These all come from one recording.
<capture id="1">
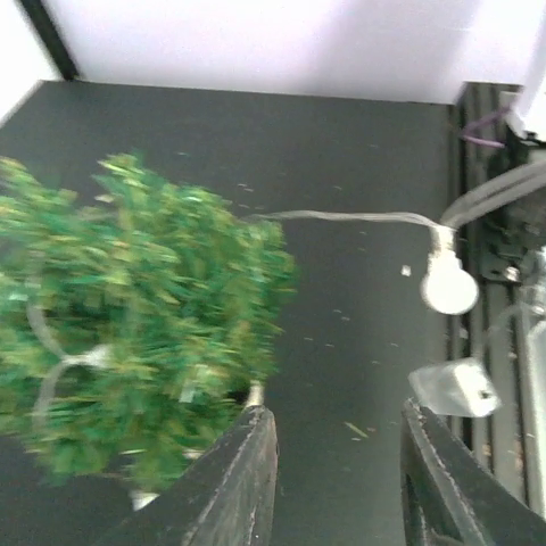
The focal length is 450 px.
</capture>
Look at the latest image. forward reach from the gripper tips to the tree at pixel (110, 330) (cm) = 12
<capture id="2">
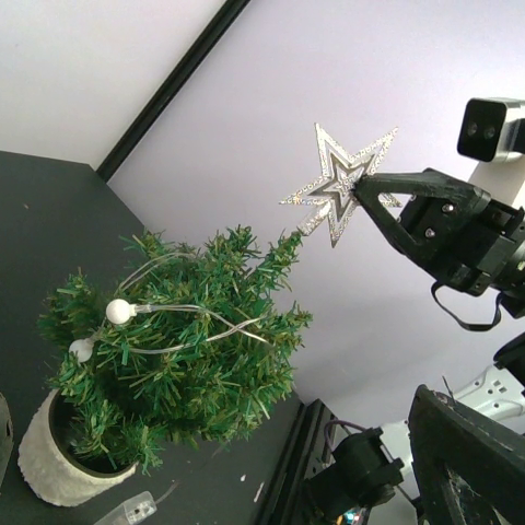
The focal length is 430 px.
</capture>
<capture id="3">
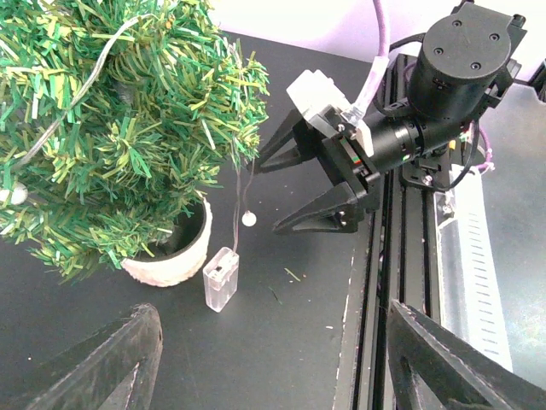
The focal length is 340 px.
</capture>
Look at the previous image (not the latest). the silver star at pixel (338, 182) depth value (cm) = 30
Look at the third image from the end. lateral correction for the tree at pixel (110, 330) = left
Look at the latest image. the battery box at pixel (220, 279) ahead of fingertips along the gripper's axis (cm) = 16
